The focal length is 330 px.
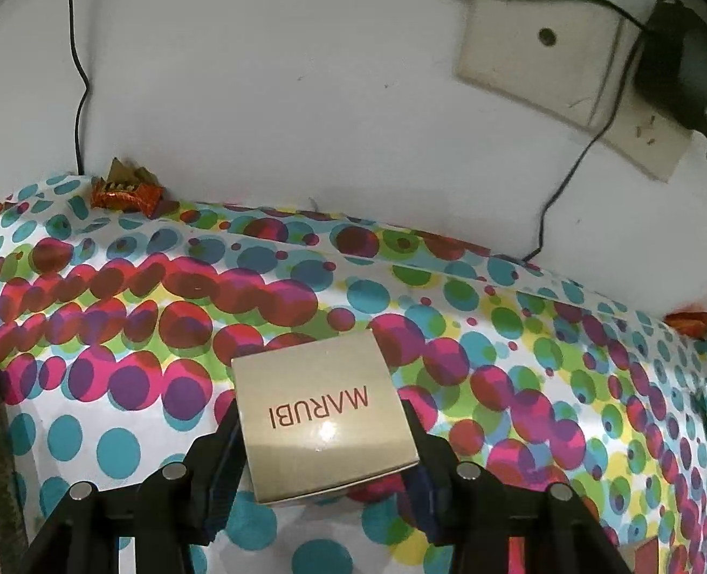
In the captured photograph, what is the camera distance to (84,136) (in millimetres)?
189

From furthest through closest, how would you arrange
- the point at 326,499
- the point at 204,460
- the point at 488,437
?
the point at 488,437, the point at 326,499, the point at 204,460

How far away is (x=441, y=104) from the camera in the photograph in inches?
6.50

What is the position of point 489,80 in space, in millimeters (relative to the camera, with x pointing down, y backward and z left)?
(-114, -145, -76)

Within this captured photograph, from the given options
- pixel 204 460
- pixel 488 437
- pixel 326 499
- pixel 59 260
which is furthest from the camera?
pixel 59 260

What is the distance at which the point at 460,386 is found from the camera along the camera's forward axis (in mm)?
156

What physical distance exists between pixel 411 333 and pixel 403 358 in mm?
16

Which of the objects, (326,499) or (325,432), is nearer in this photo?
(325,432)

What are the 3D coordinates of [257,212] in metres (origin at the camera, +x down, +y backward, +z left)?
(-0.054, -0.225, 0.067)

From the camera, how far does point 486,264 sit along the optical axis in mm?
218

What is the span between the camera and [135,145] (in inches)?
7.84

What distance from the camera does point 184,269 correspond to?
17.6 cm

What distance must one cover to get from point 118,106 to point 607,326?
40.7 cm

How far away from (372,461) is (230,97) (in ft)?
0.68

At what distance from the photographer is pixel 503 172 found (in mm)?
187

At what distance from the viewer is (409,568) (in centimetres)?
9.6

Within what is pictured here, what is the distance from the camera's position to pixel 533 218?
205 mm

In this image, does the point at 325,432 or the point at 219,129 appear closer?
the point at 325,432

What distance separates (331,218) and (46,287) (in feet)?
0.69

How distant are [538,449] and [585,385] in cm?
6.4

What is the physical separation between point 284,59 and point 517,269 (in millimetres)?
205

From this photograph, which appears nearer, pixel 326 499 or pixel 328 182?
pixel 326 499

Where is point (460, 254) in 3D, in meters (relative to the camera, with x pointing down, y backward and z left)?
(-0.023, -0.219, -0.073)
